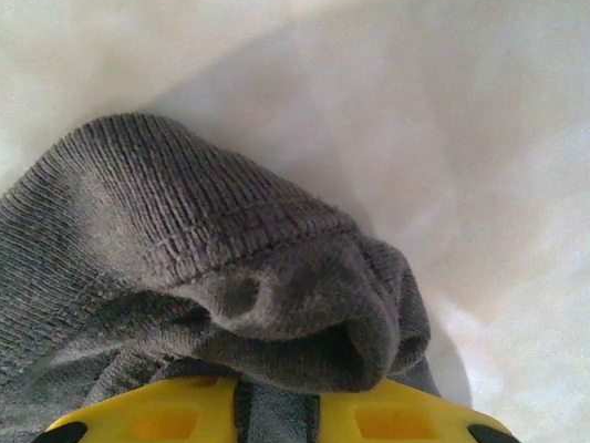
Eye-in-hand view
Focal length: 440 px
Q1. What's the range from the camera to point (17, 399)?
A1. 8.0 cm.

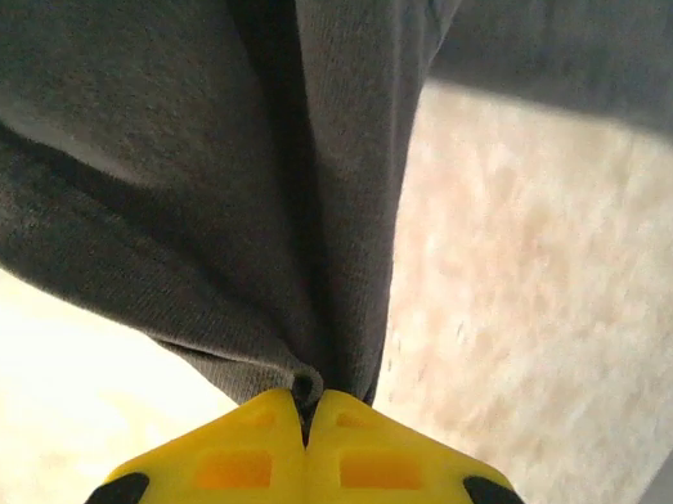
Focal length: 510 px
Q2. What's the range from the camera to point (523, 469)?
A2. 40.4 cm.

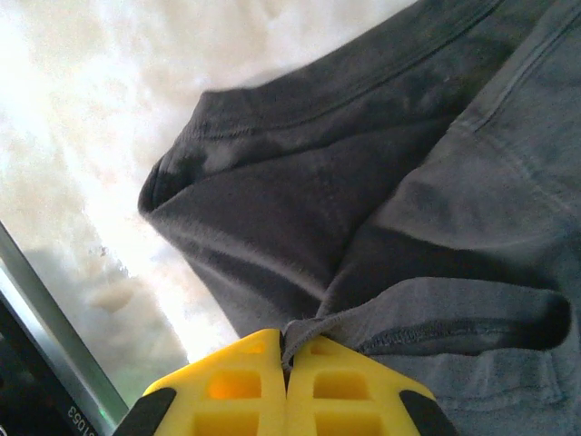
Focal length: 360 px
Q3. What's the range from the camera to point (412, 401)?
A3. 6.0 cm.

